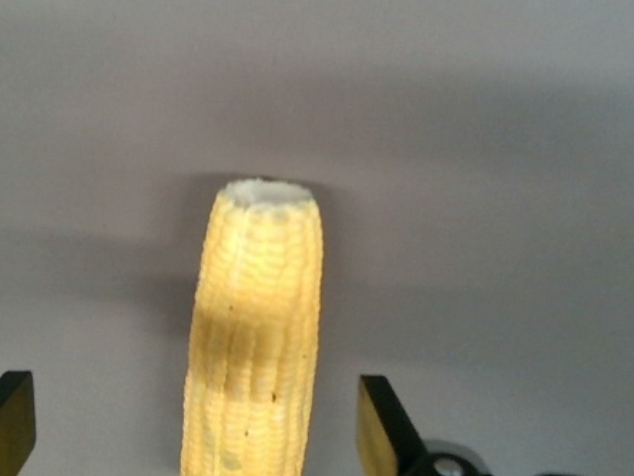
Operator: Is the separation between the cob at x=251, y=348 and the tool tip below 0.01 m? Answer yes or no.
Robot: no
